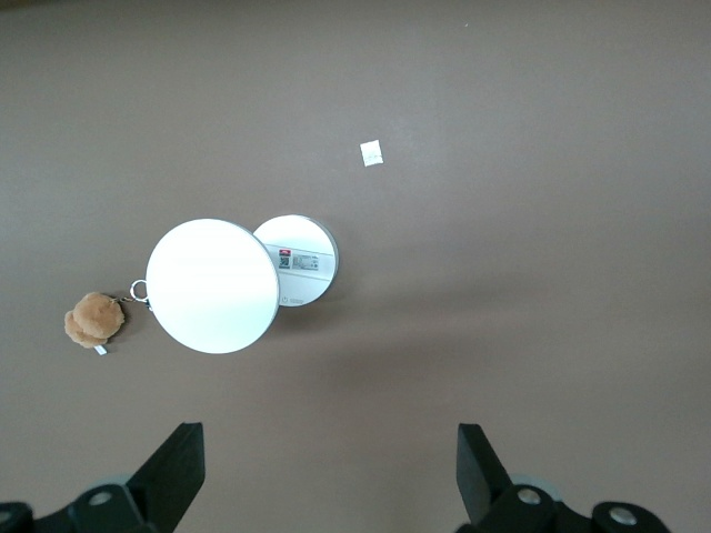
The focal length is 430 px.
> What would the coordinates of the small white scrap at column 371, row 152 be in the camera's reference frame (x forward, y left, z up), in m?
[0.558, -0.016, 0.154]
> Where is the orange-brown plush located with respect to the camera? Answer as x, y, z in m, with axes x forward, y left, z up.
[0.572, 0.354, -0.064]
